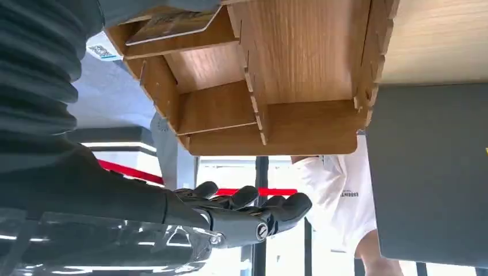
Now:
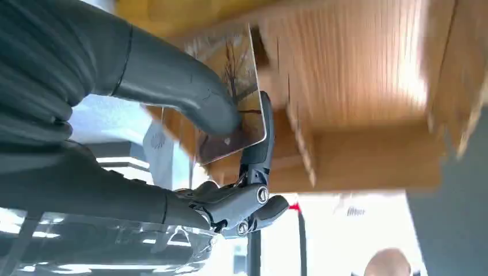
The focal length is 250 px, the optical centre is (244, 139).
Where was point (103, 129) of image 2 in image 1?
[115, 114]
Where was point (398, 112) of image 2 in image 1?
[338, 85]
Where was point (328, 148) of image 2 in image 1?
[281, 118]
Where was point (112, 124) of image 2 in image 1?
[123, 109]
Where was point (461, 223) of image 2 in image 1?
[407, 192]
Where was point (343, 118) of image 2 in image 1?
[292, 90]
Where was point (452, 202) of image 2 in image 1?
[403, 173]
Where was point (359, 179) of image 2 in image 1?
[305, 144]
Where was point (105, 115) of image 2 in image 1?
[117, 100]
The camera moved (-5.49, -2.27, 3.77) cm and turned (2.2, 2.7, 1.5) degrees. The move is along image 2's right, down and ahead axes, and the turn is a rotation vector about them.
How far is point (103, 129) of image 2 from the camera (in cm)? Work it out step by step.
Same point in image 1: (115, 114)
Lens distortion: small
Corrected for the turn = (115, 114) rotated by (-2.2, -2.7, -1.5) degrees = (100, 127)
Shift in x = 100 - 103 = -3 px, too small to triangulate
Estimated depth ≈ 267.2 cm
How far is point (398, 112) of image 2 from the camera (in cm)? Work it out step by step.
Same point in image 1: (338, 85)
Lens distortion: small
Corrected for the turn = (338, 85) rotated by (-2.2, -2.7, -1.5) degrees = (323, 94)
Shift in x = 323 - 398 = -75 px
Pixels from centre = 323 - 244 = 79 px
Depth = (focal length * move right - pixels from centre * move ahead) / shift = (250 * (-5.49) - 79 * 3.77) / (-75) = (-1372.5 - 297.83) / (-75) = -1670.33 / (-75) = 22.3 cm
